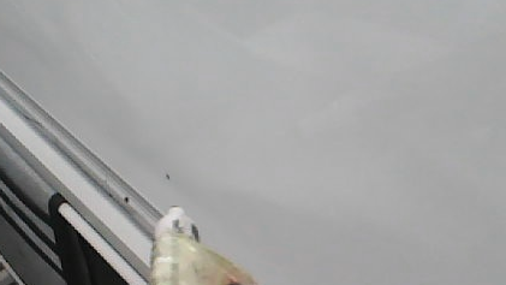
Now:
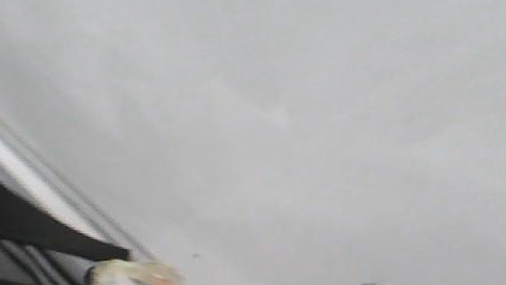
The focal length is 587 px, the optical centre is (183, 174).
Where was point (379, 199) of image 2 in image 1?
[383, 105]
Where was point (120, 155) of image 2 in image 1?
[85, 64]
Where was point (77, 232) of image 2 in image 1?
moved
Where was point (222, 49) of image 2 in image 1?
out of view
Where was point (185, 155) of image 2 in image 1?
[159, 60]
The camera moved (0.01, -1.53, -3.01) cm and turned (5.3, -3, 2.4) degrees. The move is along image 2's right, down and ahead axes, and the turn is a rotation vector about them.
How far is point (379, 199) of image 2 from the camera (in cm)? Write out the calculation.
Same point in image 1: (383, 105)
Lens distortion: small
Corrected for the turn = (383, 105) rotated by (-5.3, 3, -2.4) degrees = (414, 150)
Disparity in y = 150 - 199 = -49 px
Pixels from centre = 150 - 174 = -24 px
Depth = (focal length * move down - pixels from centre * move ahead) / disparity = (587 * (-1.53) - (-24) * (-3.01)) / (-49) = (-898.11 - 72.24) / (-49) = -970.35 / (-49) = 19.8 cm
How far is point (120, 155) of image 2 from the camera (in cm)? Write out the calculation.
Same point in image 1: (85, 64)
Lens distortion: small
Corrected for the turn = (85, 64) rotated by (-5.3, 3, -2.4) degrees = (114, 123)
Disparity in y = 123 - 155 = -32 px
Pixels from centre = 123 - 174 = -51 px
Depth = (focal length * move down - pixels from centre * move ahead) / disparity = (587 * (-1.53) - (-51) * (-3.01)) / (-32) = (-898.11 - 153.51) / (-32) = -1051.62 / (-32) = 32.9 cm
